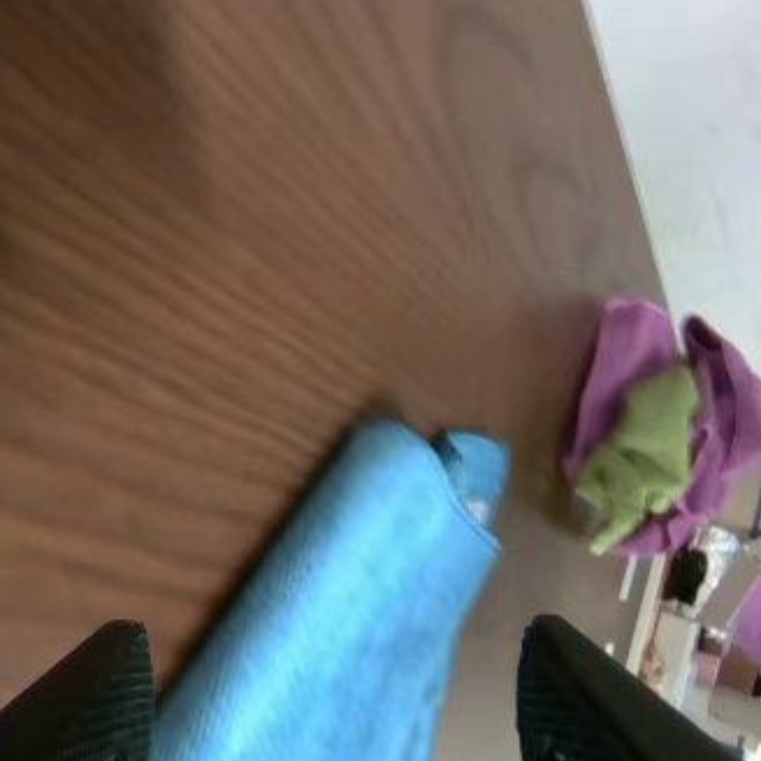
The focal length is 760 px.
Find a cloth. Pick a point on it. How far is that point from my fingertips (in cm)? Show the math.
Where the fingertips would meet: pixel (314, 653), depth ≈ 9.5 cm
Cloth: pixel (636, 467), depth ≈ 51.3 cm
Ahead = object depth - fingertip depth = 51.3 - 9.5 = 41.8 cm
Right of the fingertips ≈ 21.6 cm
Down from the fingertips ≈ 2.1 cm
Distance = √(ahead² + right² + down²) = √(41.8² + 21.6² + 2.1²) = 47.1 cm
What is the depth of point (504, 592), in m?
0.48
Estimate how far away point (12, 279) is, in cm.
14.6
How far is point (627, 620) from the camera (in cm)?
105.8
